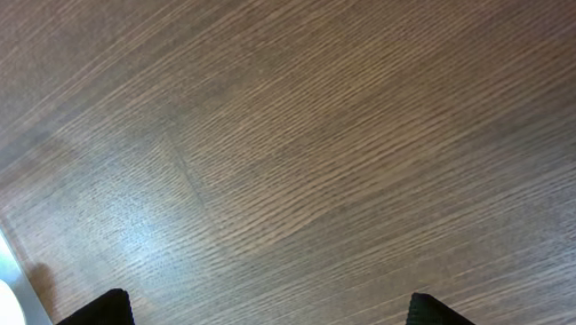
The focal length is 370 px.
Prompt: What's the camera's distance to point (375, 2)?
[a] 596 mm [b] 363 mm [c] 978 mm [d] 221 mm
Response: d

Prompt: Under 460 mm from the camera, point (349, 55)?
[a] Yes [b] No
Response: a

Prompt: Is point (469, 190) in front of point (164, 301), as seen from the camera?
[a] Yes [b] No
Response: a

